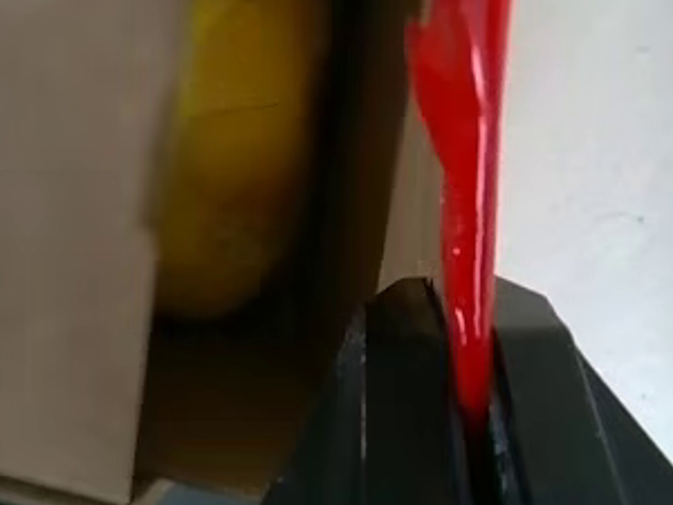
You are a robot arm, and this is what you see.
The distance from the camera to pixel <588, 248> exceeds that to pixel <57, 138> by 10 centimeters.
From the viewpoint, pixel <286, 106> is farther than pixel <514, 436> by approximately 9 centimeters.
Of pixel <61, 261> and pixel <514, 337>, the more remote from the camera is pixel <61, 261>.
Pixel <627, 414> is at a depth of 7 centimeters.
